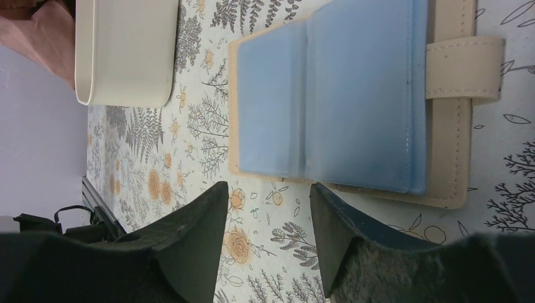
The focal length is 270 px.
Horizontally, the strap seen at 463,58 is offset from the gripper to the right.
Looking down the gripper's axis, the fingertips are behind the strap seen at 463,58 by eight millimetres.
